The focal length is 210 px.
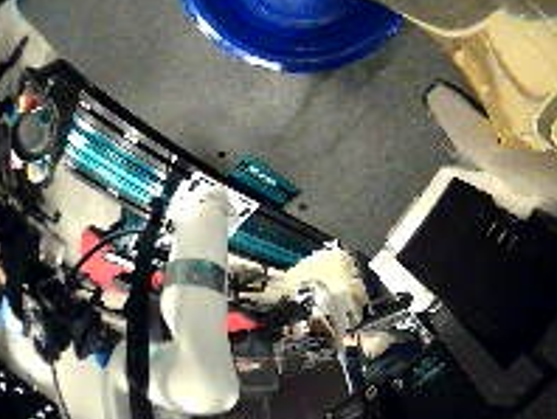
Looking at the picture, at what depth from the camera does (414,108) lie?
0.650ft

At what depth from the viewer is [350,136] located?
22.8 centimetres

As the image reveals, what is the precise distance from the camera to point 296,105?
20.5 cm

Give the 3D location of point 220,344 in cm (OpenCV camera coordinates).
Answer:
(-7.6, 16.0, 23.9)

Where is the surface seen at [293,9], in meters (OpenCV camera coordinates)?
(0.002, -0.158, 0.130)

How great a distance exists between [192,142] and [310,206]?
17.3 centimetres

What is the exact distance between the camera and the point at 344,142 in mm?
233

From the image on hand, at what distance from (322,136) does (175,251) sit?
0.270m

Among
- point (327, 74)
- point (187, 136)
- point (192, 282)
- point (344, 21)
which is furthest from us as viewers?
point (192, 282)

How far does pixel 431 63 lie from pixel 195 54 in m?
0.243

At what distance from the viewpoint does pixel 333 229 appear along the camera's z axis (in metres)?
0.339

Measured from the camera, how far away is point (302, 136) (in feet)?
0.752

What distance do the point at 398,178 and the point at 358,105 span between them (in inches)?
5.14

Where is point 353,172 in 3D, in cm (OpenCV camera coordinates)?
(9.5, -4.7, 26.4)

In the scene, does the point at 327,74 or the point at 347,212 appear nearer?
the point at 327,74

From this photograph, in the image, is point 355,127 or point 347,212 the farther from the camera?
point 347,212

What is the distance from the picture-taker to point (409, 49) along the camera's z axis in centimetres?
15.4

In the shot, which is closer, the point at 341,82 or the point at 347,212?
the point at 341,82

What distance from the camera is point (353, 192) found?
0.289 metres

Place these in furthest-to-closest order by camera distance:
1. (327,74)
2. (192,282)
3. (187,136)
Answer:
(192,282), (187,136), (327,74)

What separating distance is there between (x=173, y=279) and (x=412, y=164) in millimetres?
367

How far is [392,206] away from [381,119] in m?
0.157

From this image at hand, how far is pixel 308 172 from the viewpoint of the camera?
0.263 m
